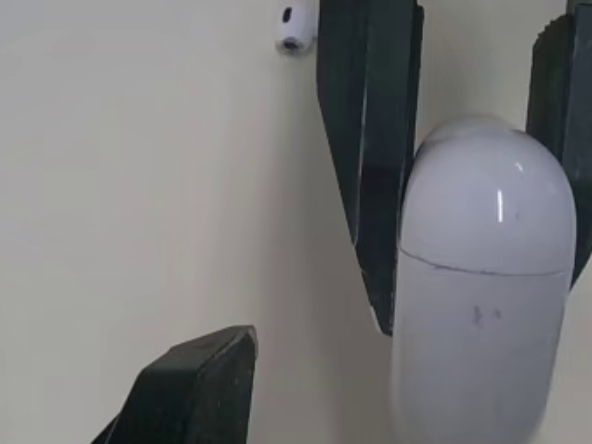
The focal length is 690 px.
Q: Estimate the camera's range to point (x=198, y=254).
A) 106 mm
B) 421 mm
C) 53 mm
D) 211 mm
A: D
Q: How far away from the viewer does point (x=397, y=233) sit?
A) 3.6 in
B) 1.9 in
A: A
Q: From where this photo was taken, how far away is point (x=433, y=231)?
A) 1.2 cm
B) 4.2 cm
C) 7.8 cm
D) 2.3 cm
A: C
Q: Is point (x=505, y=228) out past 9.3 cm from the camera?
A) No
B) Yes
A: A
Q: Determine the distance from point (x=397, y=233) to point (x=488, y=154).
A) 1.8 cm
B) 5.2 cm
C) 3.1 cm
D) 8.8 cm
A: A
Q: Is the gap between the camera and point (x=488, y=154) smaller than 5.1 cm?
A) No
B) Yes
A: A
